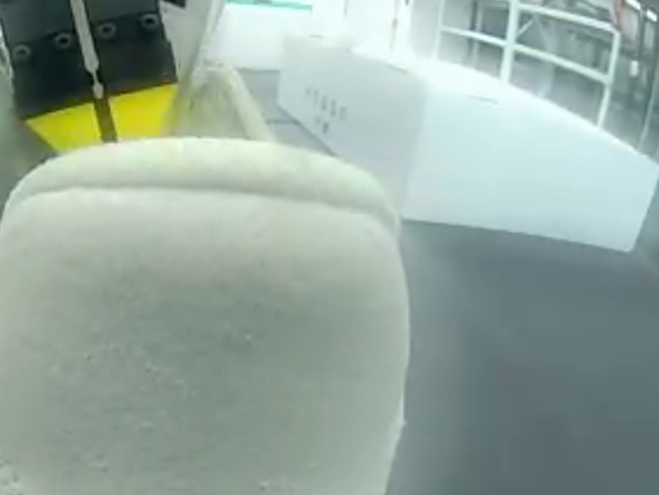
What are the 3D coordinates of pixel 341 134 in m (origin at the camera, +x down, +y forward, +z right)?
(-0.104, 0.454, 0.015)

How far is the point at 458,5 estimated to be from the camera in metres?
4.48

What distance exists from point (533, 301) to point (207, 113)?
23.9 cm

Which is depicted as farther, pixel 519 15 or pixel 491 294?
pixel 519 15

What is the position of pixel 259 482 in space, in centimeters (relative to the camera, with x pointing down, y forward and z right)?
(3.0, 5.9, -0.8)

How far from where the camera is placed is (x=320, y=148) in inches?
19.02

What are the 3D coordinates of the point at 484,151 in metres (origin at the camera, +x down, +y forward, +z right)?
(-0.073, 0.348, 0.115)

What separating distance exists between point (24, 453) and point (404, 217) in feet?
1.06

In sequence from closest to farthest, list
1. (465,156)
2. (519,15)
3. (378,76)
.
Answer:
(465,156) → (378,76) → (519,15)

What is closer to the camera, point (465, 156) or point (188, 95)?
point (188, 95)

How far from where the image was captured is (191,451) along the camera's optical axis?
5.5 cm

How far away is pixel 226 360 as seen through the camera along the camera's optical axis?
2.18 inches

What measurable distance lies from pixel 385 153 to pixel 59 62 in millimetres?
285

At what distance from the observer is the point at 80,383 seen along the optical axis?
0.167 feet

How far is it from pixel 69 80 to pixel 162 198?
0.285 feet

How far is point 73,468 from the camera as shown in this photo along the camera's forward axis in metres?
0.05

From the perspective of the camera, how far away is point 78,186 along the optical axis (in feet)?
0.18

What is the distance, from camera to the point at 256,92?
2.392 ft

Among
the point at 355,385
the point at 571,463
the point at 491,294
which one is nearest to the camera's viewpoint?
the point at 355,385

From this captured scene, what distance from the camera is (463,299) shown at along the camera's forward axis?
275 millimetres

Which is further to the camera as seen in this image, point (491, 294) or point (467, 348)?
point (491, 294)

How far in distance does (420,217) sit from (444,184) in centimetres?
3.0

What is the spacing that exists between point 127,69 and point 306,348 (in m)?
0.10
